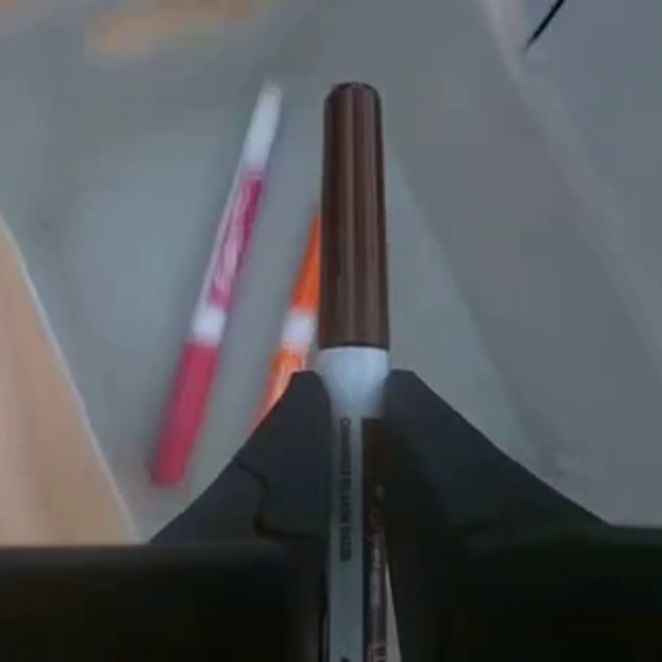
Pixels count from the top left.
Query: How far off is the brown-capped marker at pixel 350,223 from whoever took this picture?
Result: About 11.1 centimetres.
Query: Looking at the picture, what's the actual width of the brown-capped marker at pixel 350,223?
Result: Probably around 1.1 centimetres.
